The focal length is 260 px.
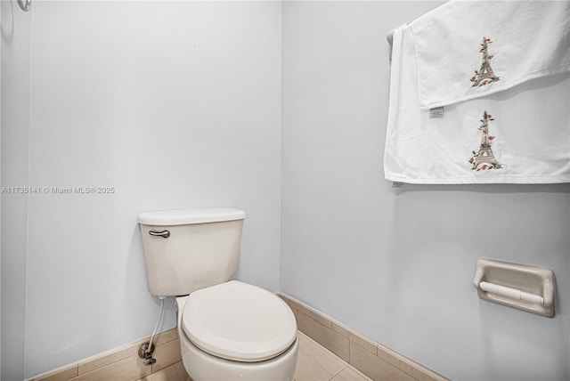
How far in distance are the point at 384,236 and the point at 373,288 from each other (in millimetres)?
232

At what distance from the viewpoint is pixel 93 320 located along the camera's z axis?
1.01m

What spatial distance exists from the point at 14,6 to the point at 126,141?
48 centimetres

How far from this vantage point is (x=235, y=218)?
1.13 metres

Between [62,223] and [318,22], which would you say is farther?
[318,22]

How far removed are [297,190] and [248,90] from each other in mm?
606

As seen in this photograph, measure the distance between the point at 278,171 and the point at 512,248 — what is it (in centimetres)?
109

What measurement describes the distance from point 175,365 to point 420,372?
3.34 feet

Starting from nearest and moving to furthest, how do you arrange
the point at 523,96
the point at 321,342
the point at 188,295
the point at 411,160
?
the point at 523,96 → the point at 411,160 → the point at 188,295 → the point at 321,342

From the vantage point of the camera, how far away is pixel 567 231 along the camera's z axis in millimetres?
662

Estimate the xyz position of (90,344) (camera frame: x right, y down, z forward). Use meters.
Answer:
(-0.75, 0.60, 1.00)

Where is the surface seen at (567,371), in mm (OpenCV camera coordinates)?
(727, 466, 665)

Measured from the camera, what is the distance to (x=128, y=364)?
3.48 ft

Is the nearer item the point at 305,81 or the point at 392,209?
the point at 392,209

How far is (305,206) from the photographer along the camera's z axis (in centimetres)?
138

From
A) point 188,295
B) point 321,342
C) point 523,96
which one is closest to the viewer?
point 523,96

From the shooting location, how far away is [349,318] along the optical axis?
117cm

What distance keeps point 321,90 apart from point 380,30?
0.35m

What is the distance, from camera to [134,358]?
1.07 m

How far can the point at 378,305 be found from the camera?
1.06 meters

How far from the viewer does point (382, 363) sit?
103cm

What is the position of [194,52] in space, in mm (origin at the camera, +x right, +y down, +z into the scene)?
(-429, -657, 1227)

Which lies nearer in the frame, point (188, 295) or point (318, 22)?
point (188, 295)
